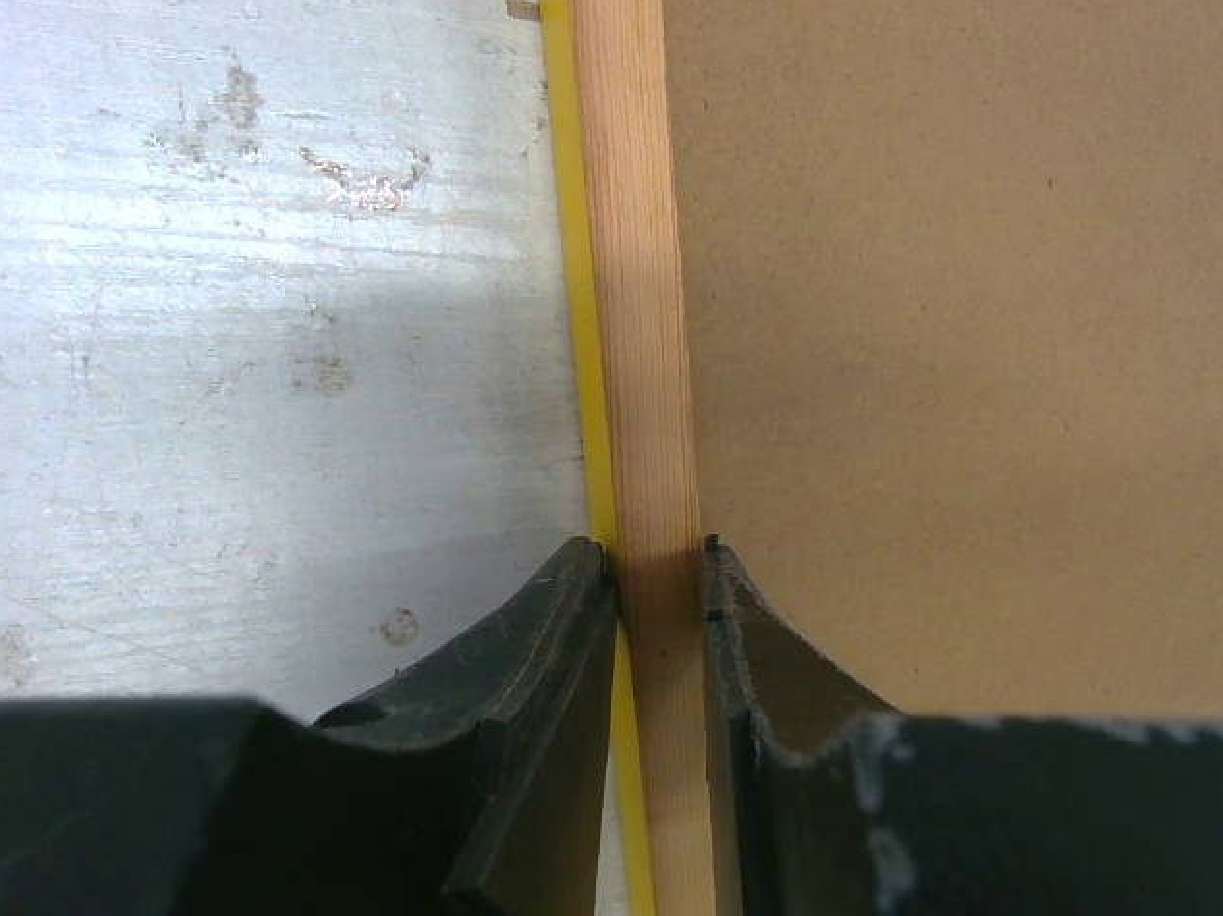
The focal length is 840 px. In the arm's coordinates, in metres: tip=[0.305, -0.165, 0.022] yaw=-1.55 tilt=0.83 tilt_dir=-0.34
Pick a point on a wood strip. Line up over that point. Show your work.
Wood strip: at (627, 168)
Going straight down, the gripper lands at: (653, 558)
Offset right in the image ≈ -0.006 m
Offset up in the image ≈ 0.066 m
Image right, in the arm's axes = (cos(yaw), sin(yaw)) = (cos(-1.55), sin(-1.55)) = (0.021, -1.000)
Image up, in the arm's axes = (-sin(yaw), cos(yaw)) = (1.000, 0.021)
Move = offset right × image right + offset up × image up = -0.006 × (0.021, -1.000) + 0.066 × (1.000, 0.021) = (0.066, 0.007) m
Target = tip + move = (0.305, -0.165) + (0.066, 0.007) = (0.371, -0.158) m
Length of the move = √(0.066² + 0.007²) = 0.066 m
Already lined up (within 0.02 m)? 0.066 ≥ 0.02, so no
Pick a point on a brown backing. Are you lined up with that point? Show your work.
Brown backing: at (1092, 232)
Going straight down, the gripper lands at: (653, 558)
Offset right in the image ≈ 0.097 m
Offset up in the image ≈ 0.063 m
Image right, in the arm's axes = (cos(yaw), sin(yaw)) = (cos(-1.55), sin(-1.55)) = (0.021, -1.000)
Image up, in the arm's axes = (-sin(yaw), cos(yaw)) = (1.000, 0.021)
Move = offset right × image right + offset up × image up = 0.097 × (0.021, -1.000) + 0.063 × (1.000, 0.021) = (0.065, -0.096) m
Target = tip + move = (0.305, -0.165) + (0.065, -0.096) = (0.370, -0.261) m
Length of the move = √(0.065² + (-0.096)²) = 0.116 m
Lined up (within 0.02 m)? 0.116 ≥ 0.02, so no
